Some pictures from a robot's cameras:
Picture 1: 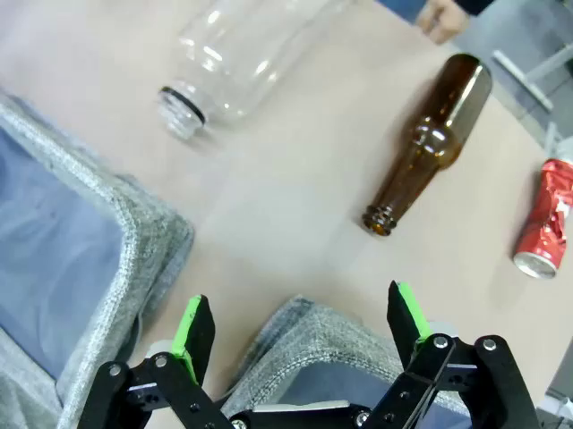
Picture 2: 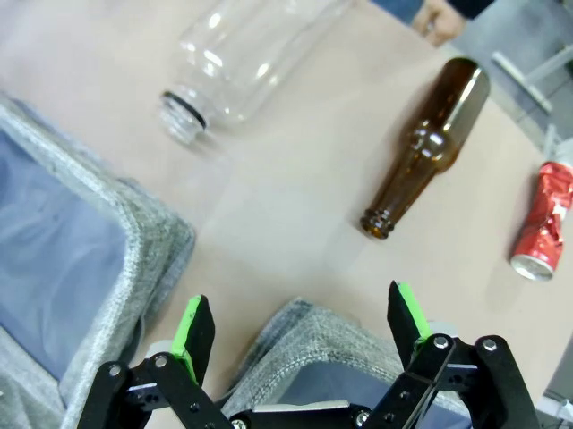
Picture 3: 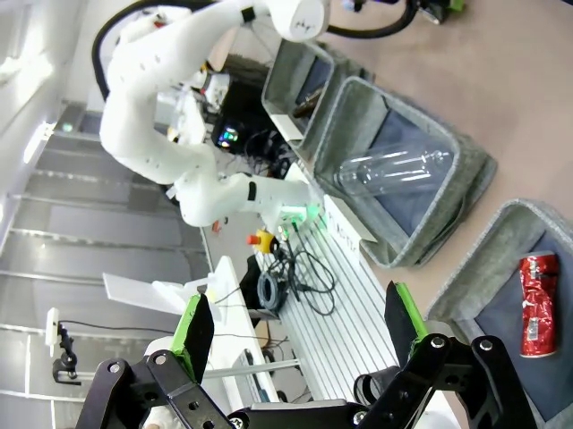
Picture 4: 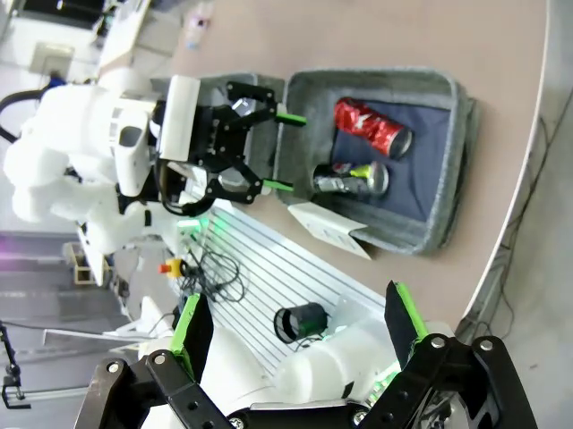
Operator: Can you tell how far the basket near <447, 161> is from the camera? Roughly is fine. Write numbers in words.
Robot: thirty-two centimetres
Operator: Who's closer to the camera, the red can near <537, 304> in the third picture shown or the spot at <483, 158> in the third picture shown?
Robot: the red can near <537, 304> in the third picture shown
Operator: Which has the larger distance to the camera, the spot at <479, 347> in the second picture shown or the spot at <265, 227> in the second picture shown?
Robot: the spot at <265, 227> in the second picture shown
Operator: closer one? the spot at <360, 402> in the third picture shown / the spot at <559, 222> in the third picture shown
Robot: the spot at <559, 222> in the third picture shown
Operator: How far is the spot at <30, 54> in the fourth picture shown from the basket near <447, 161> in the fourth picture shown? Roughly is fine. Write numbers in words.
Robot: six hundred thirty-seven centimetres
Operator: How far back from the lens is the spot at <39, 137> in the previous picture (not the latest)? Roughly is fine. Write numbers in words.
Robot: three hundred sixty-eight centimetres
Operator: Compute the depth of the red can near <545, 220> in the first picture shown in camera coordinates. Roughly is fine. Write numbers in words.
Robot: twenty-five centimetres
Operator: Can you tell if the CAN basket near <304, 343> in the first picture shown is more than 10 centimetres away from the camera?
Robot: yes
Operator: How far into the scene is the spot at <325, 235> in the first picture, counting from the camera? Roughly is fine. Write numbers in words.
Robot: twenty-six centimetres
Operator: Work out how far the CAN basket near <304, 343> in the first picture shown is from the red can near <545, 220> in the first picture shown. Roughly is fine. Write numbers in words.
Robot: twenty-seven centimetres
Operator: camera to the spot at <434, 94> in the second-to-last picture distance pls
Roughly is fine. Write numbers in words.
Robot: fifty-one centimetres
